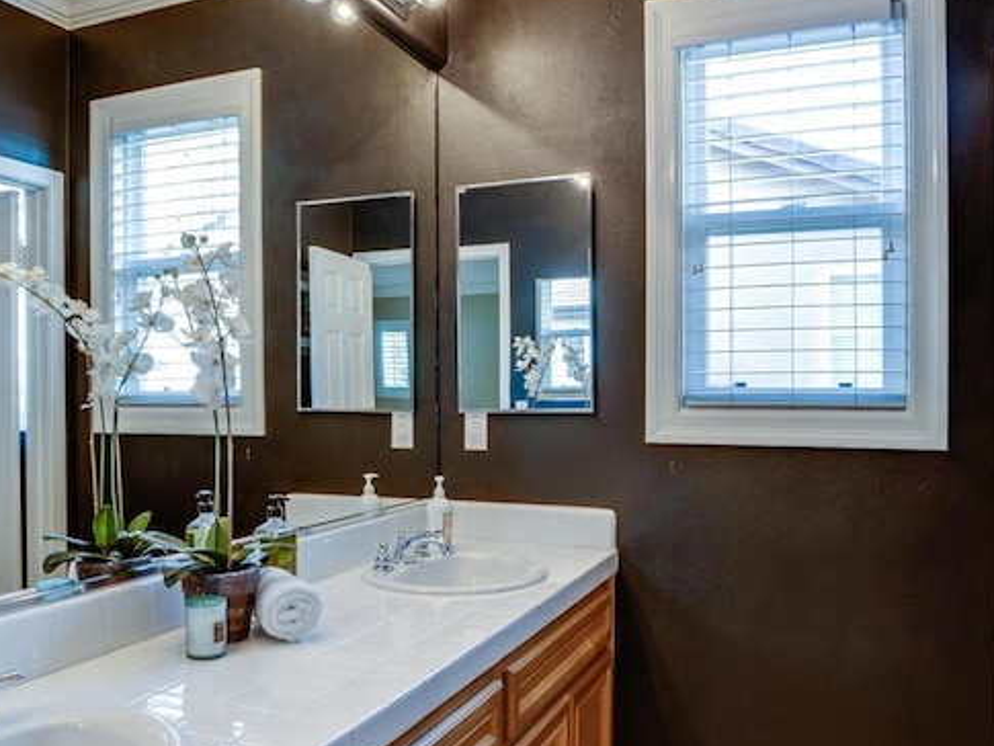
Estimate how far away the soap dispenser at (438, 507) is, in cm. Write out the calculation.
Opposite edges: (442, 475), (442, 545)
Physical size ≈ 20.5 cm
Size in pixels = 545 − 475 = 70 px
Focal length ≈ 890 px
Distance from the camera = focal length × physical size / size in pixels = 890 × 20.5 / 70 = 260.6 cm
